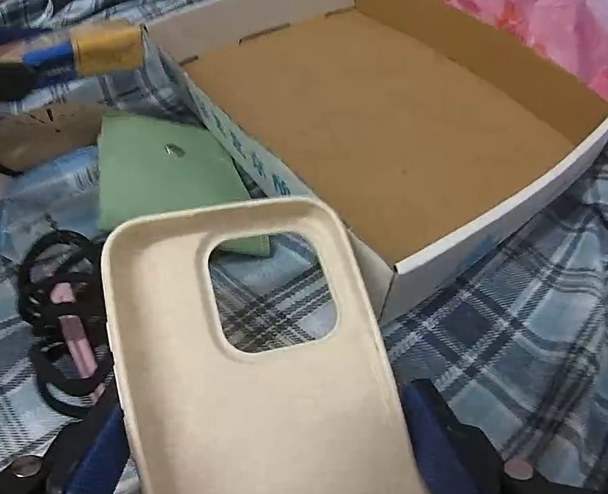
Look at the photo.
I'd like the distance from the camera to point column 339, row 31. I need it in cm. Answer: Close to 29.5 cm.
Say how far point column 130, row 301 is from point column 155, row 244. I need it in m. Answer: Roughly 0.016 m in a straight line.
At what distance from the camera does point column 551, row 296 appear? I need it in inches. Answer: That's 6.3 in.
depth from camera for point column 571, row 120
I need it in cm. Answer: Approximately 20.6 cm.
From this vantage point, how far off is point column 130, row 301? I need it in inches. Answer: Looks like 3.9 in.
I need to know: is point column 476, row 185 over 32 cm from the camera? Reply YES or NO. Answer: NO.
